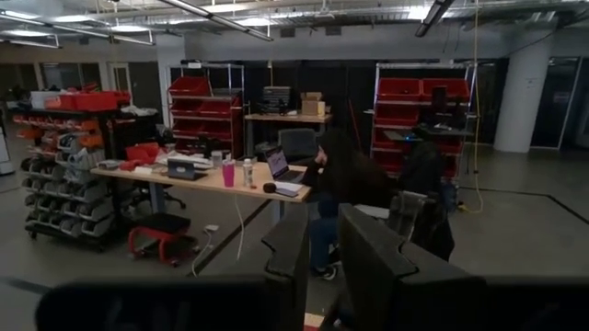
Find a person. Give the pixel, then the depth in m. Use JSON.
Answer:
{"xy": [345, 179], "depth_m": 1.888}

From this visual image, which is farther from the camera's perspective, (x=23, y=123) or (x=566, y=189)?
(x=566, y=189)

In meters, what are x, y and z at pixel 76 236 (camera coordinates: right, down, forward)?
(-1.951, 0.608, 2.621)

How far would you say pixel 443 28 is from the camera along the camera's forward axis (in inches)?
193.72

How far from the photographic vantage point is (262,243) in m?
0.074

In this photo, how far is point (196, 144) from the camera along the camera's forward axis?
2606 mm

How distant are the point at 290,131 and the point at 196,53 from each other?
3277 mm

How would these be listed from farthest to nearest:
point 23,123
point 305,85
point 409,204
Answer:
point 305,85 > point 23,123 > point 409,204

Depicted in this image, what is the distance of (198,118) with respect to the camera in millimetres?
4939

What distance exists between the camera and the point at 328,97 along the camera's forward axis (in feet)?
15.784

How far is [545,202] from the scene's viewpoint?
3928mm

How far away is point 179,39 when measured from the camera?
541.4cm

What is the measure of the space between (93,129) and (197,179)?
3.674 ft

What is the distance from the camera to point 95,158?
2.496 meters

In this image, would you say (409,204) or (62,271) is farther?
(62,271)

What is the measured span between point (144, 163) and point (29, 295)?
118.4 cm

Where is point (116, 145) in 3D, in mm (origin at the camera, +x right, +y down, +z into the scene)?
(-1591, -201, 2616)

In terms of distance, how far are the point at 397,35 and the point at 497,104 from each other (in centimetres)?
216.6
